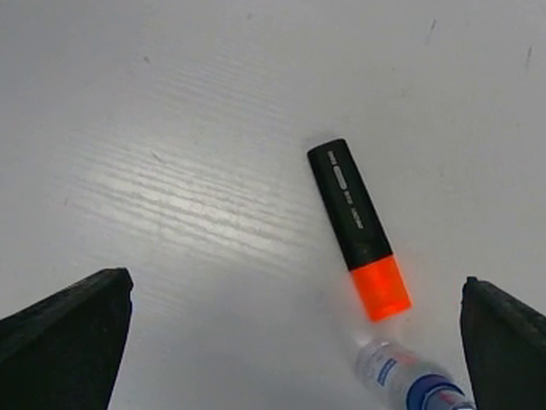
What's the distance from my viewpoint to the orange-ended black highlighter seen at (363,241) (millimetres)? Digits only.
340
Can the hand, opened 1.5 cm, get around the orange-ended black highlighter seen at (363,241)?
No.
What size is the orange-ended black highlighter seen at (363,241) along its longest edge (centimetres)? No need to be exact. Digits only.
10
